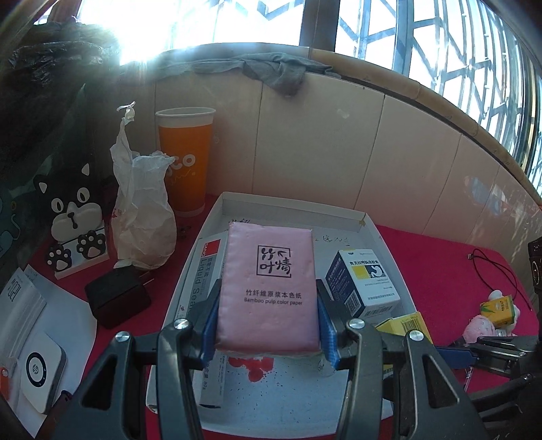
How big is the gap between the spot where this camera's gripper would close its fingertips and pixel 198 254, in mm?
114

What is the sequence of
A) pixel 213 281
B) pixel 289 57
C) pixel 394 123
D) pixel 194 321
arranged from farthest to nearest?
pixel 394 123
pixel 289 57
pixel 213 281
pixel 194 321

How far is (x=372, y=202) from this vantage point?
0.365 metres

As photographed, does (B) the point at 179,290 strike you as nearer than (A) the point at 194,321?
No

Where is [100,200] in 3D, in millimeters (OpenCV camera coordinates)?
(-275, -47, 257)

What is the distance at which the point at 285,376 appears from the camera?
15.7 cm

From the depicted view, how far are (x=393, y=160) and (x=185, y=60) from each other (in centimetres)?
41.0

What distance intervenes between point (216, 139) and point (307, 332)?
33.1 cm

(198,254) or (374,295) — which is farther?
(198,254)

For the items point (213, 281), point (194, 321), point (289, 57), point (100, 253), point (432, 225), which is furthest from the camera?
point (432, 225)

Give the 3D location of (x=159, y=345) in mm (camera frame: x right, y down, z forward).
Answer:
(-41, 44, 62)

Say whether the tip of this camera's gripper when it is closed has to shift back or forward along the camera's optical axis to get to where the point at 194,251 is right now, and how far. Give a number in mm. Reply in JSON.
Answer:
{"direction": "forward", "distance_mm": 90}

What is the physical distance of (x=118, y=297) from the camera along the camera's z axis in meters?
0.154

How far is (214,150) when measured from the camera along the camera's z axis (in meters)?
0.339

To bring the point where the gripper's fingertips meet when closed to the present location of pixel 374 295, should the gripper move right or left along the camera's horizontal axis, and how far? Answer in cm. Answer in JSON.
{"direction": "right", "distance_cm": 10.6}

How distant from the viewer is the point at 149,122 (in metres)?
0.309

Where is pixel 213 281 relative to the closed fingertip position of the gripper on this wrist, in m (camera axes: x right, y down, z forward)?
(-0.049, 0.012, 0.047)

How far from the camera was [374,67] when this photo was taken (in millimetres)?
248

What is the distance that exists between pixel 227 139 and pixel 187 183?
0.106m

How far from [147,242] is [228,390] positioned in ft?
0.537

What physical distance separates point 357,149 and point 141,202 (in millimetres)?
326

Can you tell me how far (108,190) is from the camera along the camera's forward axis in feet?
1.090

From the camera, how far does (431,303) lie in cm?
23.5

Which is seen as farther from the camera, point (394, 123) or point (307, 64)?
point (394, 123)

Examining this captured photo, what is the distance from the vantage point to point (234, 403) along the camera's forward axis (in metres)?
0.131

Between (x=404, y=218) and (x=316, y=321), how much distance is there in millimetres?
393

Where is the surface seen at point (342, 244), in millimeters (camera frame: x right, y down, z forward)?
(119, 25, 322)
